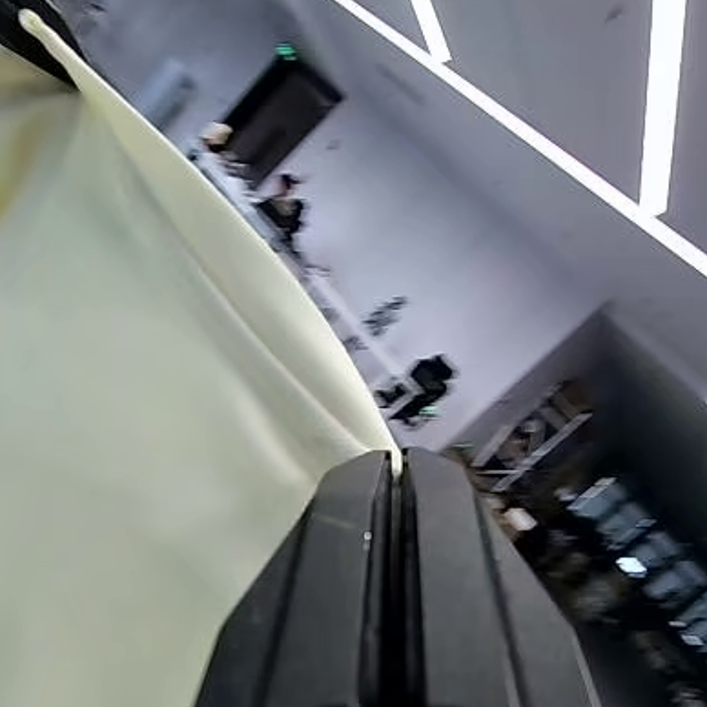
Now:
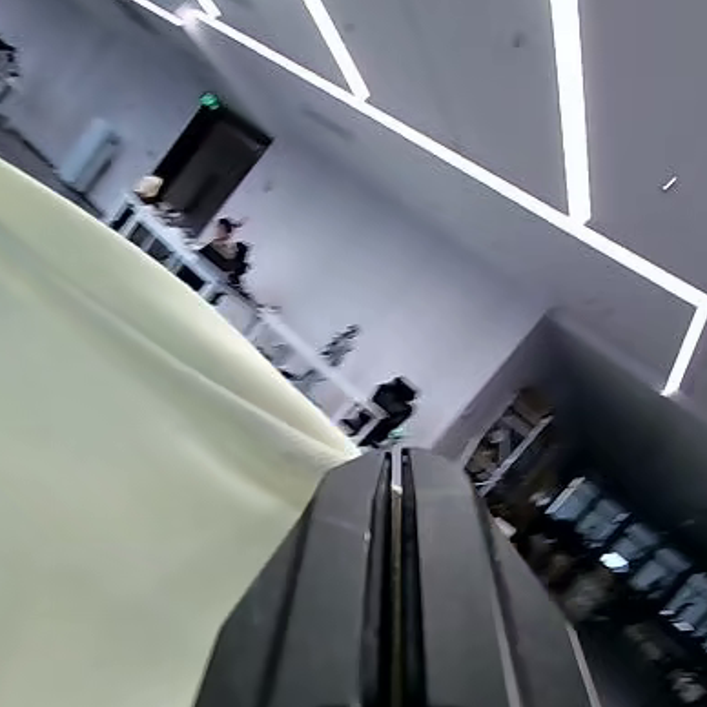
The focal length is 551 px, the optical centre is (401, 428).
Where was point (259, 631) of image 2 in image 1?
on the gripper
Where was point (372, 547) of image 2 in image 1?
on the gripper
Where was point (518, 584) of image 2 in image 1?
on the gripper
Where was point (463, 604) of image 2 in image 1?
on the gripper
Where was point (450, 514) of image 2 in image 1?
on the gripper
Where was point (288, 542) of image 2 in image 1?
on the gripper
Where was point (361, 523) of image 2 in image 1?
on the gripper
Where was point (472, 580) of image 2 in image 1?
on the gripper
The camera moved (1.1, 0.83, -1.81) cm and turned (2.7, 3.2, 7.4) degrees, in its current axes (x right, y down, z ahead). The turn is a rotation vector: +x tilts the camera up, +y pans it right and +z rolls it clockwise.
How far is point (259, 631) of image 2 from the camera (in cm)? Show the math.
Match in image 1: it moves with the camera, so can't triangulate
Depth by eye ~ 6.4 cm
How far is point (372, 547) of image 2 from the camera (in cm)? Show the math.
Match in image 1: it moves with the camera, so can't triangulate
Depth by eye ~ 7.0 cm
